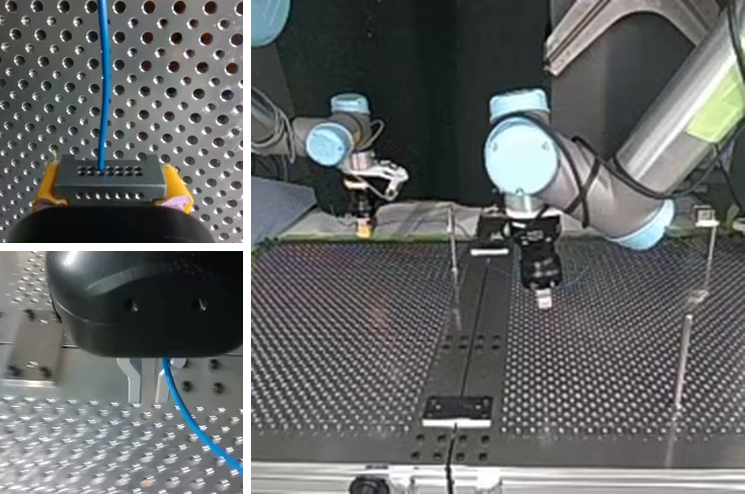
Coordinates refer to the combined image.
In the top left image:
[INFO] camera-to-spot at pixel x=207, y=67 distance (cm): 22.8
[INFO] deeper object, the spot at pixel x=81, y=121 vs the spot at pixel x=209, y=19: spot at pixel x=81, y=121
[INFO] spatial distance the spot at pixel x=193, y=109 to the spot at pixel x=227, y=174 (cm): 6.9
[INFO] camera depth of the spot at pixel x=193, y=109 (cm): 24.0
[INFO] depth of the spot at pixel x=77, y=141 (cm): 26.8
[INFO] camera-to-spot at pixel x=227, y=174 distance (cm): 26.5
